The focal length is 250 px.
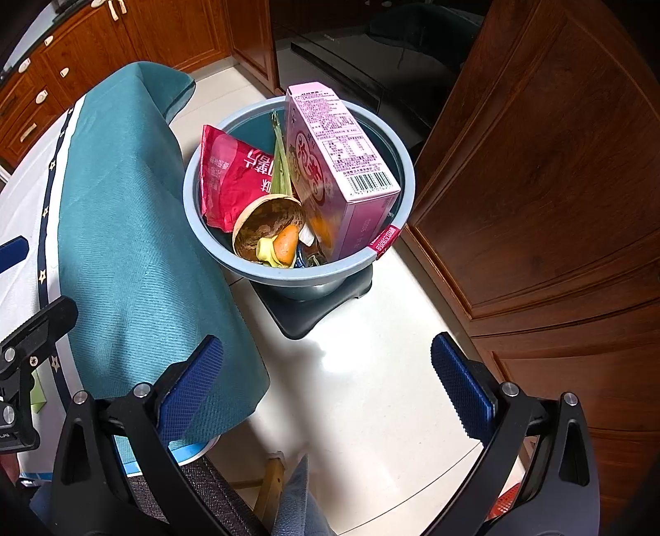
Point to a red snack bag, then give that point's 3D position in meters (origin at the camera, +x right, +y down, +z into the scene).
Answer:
[231, 182], at (-0.112, -0.099, 0.274)

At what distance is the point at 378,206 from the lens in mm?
186

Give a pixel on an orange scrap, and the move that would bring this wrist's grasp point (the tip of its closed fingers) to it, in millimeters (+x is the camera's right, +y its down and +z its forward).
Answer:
(287,245), offset (-51, -62, 193)

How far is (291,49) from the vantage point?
0.49 m

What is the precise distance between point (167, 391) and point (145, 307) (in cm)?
9.5

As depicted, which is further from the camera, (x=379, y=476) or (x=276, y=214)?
(x=379, y=476)

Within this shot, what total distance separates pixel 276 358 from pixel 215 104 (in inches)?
39.68

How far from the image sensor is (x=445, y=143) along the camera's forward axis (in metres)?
0.32

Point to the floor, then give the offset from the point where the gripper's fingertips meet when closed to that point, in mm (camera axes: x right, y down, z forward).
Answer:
(363, 363), offset (93, 210, 470)

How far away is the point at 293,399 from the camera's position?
568 mm

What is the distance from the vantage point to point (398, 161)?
0.24 m

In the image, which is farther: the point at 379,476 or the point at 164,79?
the point at 379,476

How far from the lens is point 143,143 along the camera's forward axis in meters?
0.18

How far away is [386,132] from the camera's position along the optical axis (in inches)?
9.76

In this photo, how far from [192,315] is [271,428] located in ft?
1.82

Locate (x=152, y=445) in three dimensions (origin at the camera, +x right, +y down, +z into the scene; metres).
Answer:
(-0.044, 0.045, 0.040)

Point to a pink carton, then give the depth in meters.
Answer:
(338, 165), 0.178 meters

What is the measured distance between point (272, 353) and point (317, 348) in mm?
115

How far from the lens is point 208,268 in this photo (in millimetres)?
215

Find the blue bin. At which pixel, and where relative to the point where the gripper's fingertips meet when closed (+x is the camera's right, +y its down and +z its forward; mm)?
(194, 206), offset (-124, -92, 80)

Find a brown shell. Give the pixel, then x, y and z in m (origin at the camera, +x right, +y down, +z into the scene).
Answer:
(268,225), at (-0.079, -0.055, 0.338)

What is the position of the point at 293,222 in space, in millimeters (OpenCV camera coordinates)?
(-46, -59, 343)

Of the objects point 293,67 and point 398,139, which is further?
point 293,67
